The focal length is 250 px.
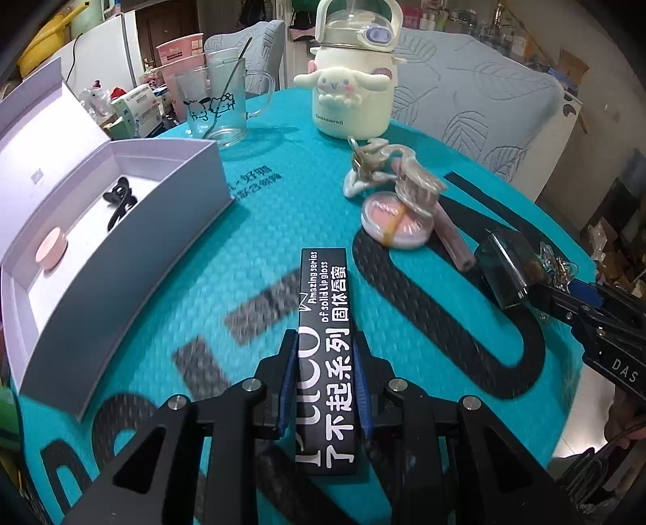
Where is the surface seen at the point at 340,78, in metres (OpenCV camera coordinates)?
(0.018, -0.186, 0.182)

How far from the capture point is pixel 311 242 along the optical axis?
16.9 cm

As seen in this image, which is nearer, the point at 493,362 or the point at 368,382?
the point at 368,382

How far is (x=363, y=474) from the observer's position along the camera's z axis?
0.292 feet

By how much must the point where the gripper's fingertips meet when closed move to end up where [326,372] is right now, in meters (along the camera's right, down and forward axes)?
(0.002, 0.008, -0.030)

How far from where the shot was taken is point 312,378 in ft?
0.324

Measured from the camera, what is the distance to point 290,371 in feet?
0.297

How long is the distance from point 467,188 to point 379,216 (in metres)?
0.133

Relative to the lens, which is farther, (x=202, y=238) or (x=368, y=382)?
(x=202, y=238)

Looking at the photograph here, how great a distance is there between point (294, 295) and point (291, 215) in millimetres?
70

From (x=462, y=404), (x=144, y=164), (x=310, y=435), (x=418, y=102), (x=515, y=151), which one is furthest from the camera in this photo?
(x=418, y=102)

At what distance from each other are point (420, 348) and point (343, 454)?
74mm

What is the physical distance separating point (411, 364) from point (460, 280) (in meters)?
0.073

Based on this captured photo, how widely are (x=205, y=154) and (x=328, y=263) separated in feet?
0.381

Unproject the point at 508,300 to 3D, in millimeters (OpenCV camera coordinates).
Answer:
(116, 17, 120)

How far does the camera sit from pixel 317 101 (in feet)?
0.742

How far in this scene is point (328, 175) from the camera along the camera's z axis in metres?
0.218

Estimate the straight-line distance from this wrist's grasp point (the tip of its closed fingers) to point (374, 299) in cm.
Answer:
3.9

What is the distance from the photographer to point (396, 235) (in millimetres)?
161

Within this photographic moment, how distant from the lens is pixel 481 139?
0.966 ft

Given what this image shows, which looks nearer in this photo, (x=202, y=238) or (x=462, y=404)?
(x=462, y=404)

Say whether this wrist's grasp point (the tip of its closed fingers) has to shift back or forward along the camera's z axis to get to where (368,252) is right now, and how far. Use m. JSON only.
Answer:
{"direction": "forward", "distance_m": 0.035}

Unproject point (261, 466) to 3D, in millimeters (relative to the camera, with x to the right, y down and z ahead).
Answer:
(-29, 93, 90)

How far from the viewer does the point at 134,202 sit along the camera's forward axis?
0.193m

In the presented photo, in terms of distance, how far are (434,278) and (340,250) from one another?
69mm

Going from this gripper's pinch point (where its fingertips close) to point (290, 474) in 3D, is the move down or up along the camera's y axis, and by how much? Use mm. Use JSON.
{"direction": "down", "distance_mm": 61}

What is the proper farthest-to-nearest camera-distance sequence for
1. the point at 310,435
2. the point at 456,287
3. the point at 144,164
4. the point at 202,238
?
the point at 144,164 > the point at 202,238 > the point at 456,287 > the point at 310,435
